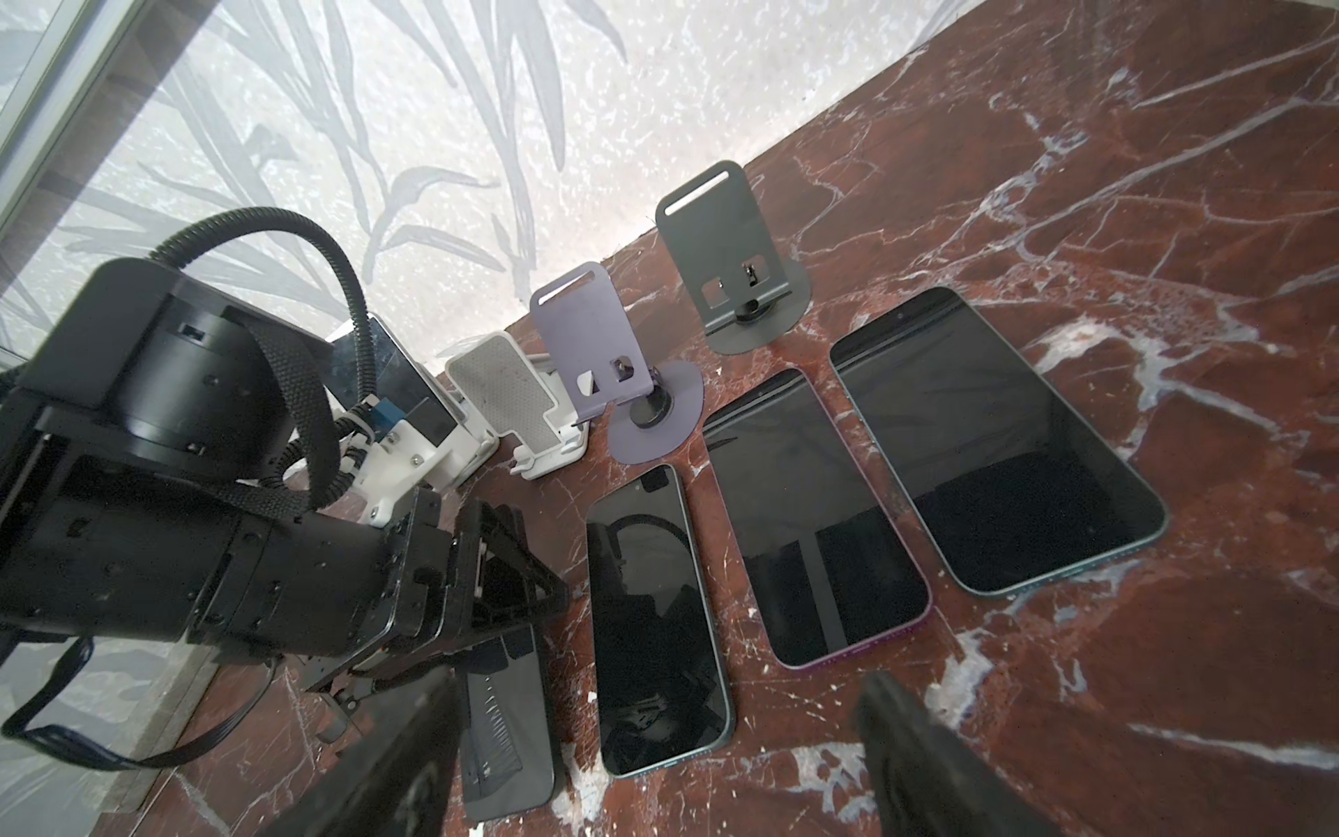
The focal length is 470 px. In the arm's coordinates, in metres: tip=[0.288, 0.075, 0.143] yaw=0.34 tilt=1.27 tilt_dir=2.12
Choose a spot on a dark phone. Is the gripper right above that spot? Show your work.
Dark phone: at (834, 577)
Where the gripper would land: (845, 779)
Gap right in the image ≈ 0.017 m (measured in the arm's xy plane; from this camera angle, the point appears left of the landing spot)
Gap up in the image ≈ 0.068 m
Image right, in the arm's axes = (cos(yaw), sin(yaw)) = (cos(0.34), sin(0.34)) = (0.943, 0.333)
Image up, in the arm's axes = (-sin(yaw), cos(yaw)) = (-0.333, 0.943)
Move = gap right × image right + gap up × image up = 0.017 × (0.943, 0.333) + 0.068 × (-0.333, 0.943) = (-0.007, 0.070) m
Target = tip + move = (0.288, 0.075) + (-0.007, 0.070) = (0.281, 0.145) m
Distance to move = √((-0.007)² + 0.070²) = 0.070 m
Lined up (within 0.02 m)? 0.070 ≥ 0.02, so no
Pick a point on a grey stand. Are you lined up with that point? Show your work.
Grey stand: at (750, 291)
Where the gripper would land: (845, 779)
Gap right in the image ≈ 0.019 m (measured in the arm's xy plane; from this camera angle, the point appears left of the landing spot)
Gap up in the image ≈ 0.235 m
Image right, in the arm's axes = (cos(yaw), sin(yaw)) = (cos(0.34), sin(0.34)) = (0.943, 0.333)
Image up, in the arm's axes = (-sin(yaw), cos(yaw)) = (-0.333, 0.943)
Move = gap right × image right + gap up × image up = 0.019 × (0.943, 0.333) + 0.235 × (-0.333, 0.943) = (-0.060, 0.228) m
Target = tip + move = (0.288, 0.075) + (-0.060, 0.228) = (0.228, 0.303) m
Distance to move = √((-0.060)² + 0.228²) = 0.236 m
Lined up (within 0.02 m)? 0.236 ≥ 0.02, so no
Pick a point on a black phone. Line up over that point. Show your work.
Black phone: at (662, 692)
Where the gripper would land: (845, 779)
Gap right in the image ≈ -0.076 m
Gap up in the image ≈ 0.037 m
Image right, in the arm's axes = (cos(yaw), sin(yaw)) = (cos(0.34), sin(0.34)) = (0.943, 0.333)
Image up, in the arm's axes = (-sin(yaw), cos(yaw)) = (-0.333, 0.943)
Move = gap right × image right + gap up × image up = -0.076 × (0.943, 0.333) + 0.037 × (-0.333, 0.943) = (-0.084, 0.010) m
Target = tip + move = (0.288, 0.075) + (-0.084, 0.010) = (0.204, 0.085) m
Distance to move = √((-0.084)² + 0.010²) = 0.085 m
Lined up to begin with (within 0.02 m)? 0.085 ≥ 0.02, so no
